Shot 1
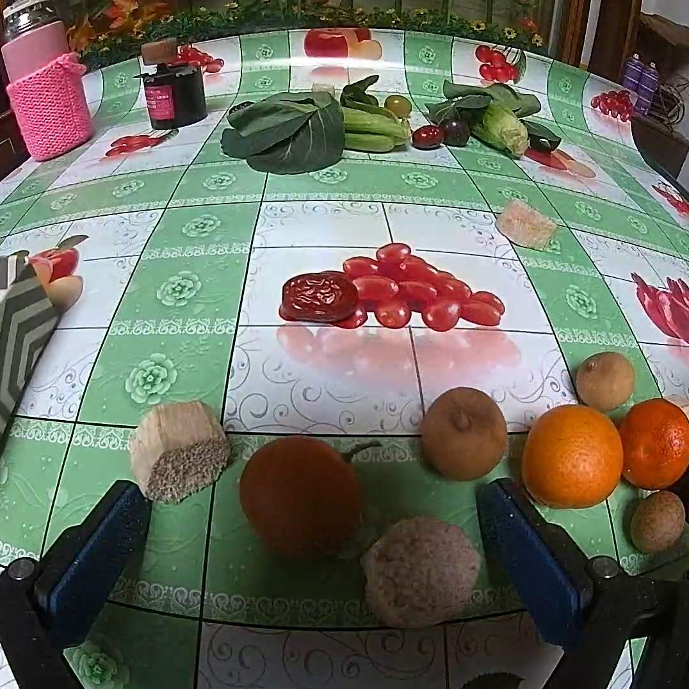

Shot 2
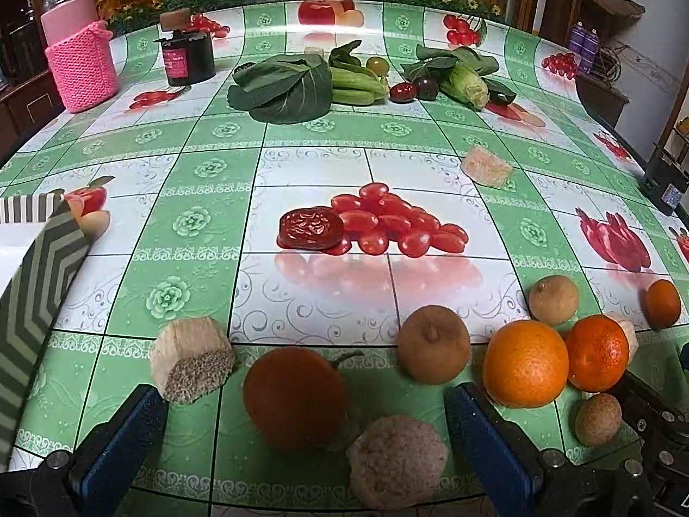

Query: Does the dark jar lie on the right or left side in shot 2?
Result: Left.
